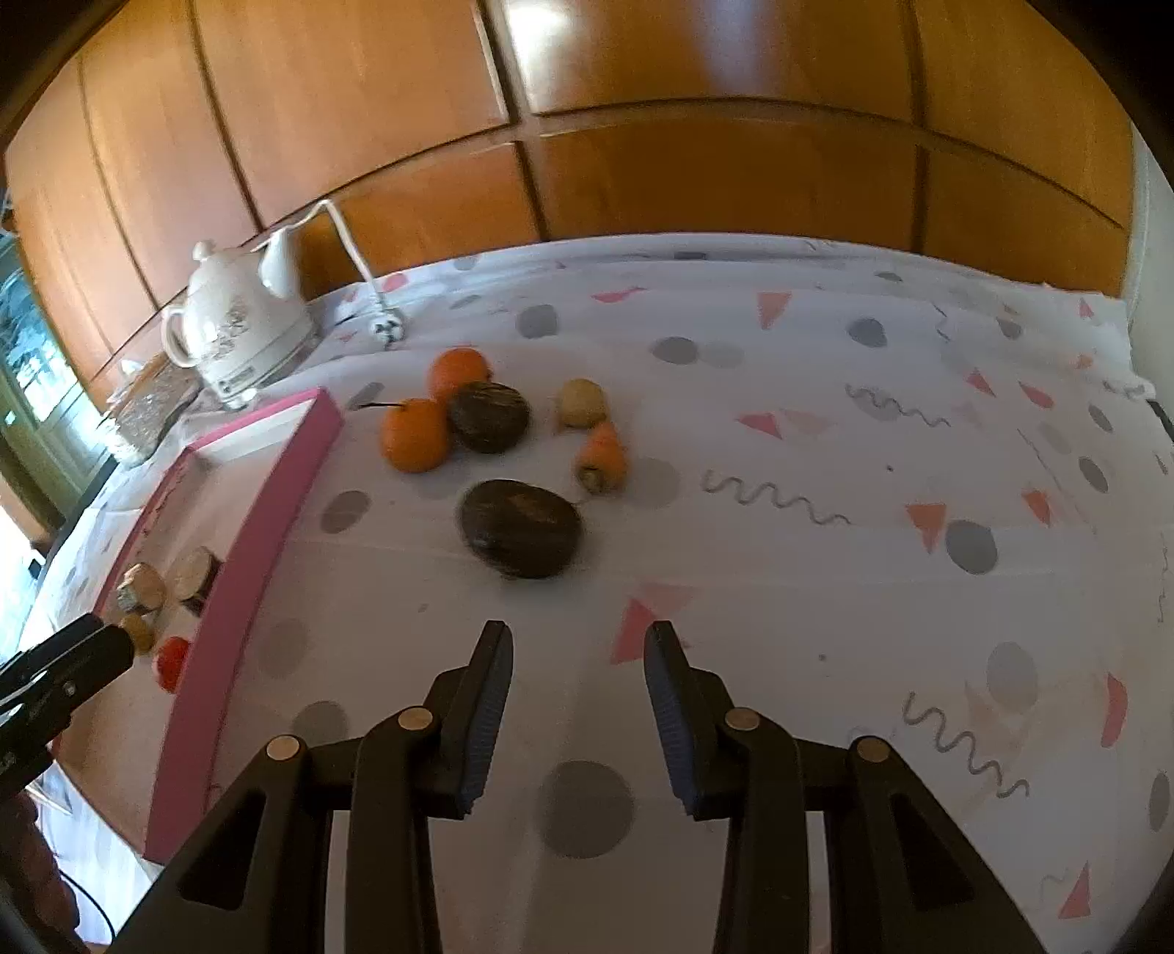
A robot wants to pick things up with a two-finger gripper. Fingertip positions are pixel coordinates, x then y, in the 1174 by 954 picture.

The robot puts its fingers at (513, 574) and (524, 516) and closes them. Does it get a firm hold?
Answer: No

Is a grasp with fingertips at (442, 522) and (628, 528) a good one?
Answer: Yes

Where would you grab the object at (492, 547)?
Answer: [[451, 573], [604, 510]]

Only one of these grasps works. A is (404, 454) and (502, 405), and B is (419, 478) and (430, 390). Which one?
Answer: B

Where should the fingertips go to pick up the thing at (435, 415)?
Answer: [[379, 464], [528, 396]]

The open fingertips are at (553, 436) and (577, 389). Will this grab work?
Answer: Yes

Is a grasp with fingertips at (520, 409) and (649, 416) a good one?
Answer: No

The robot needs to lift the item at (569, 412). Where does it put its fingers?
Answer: [[543, 476], [649, 444]]

